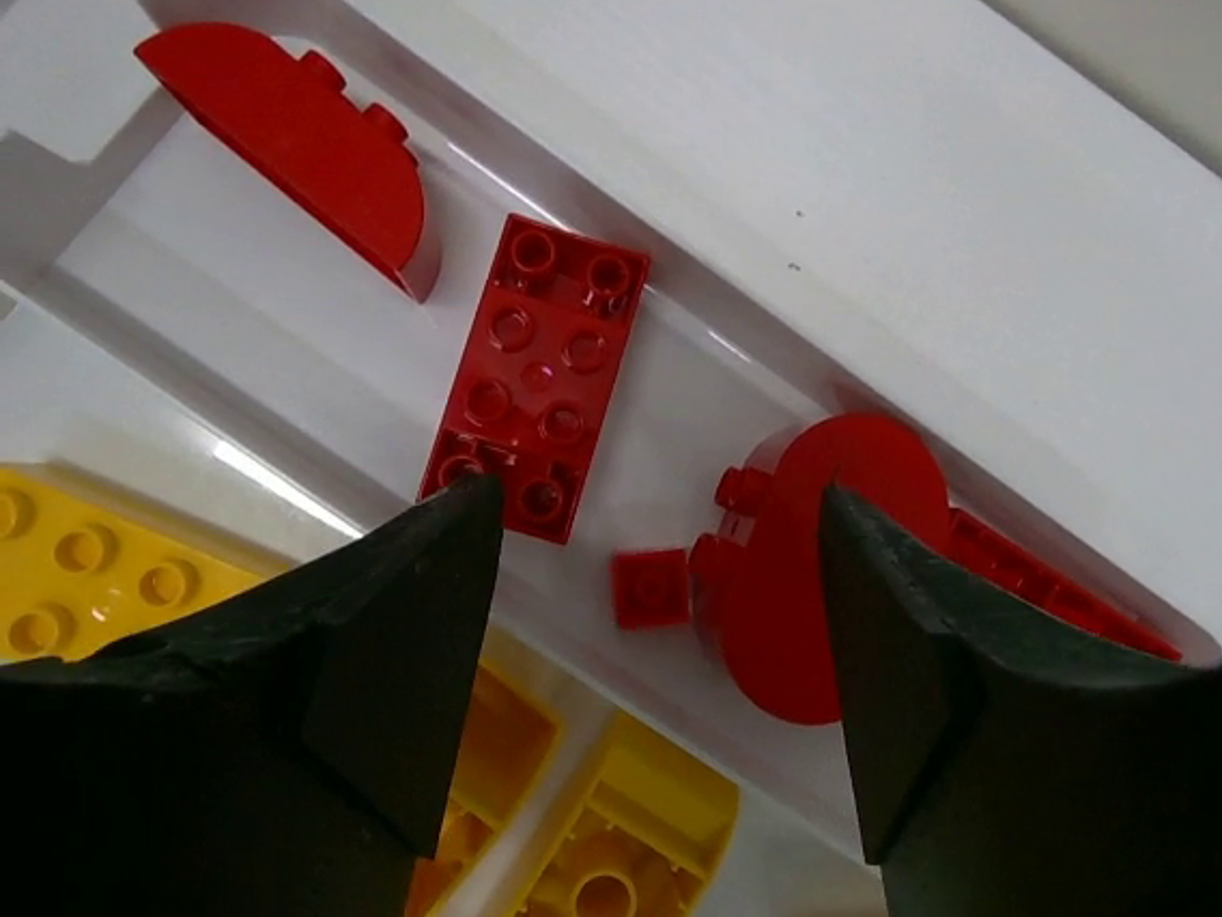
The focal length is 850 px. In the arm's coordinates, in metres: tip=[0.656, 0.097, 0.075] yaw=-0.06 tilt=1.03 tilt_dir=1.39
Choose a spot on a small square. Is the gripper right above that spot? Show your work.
Small square: pixel (646, 590)
Spot straight below the gripper: (624, 507)
Gap right in the picture: about 0.004 m
Gap up in the picture: about -0.018 m
Picture right, in the arm's axes = (cos(yaw), sin(yaw)) = (cos(-0.06), sin(-0.06)) = (0.998, -0.060)
Picture up, in the arm's axes = (-sin(yaw), cos(yaw)) = (0.060, 0.998)
Move = gap right * picture right + gap up * picture up = 0.004 * (0.998, -0.060) + (-0.018) * (0.060, 0.998) = (0.003, -0.018) m
Target = tip + move = (0.656, 0.097) + (0.003, -0.018) = (0.659, 0.079) m
Distance to move = sqrt(0.003^2 + (-0.018)^2) = 0.018 m
Lined up (within 0.02 m)? 0.018 < 0.02, so yes
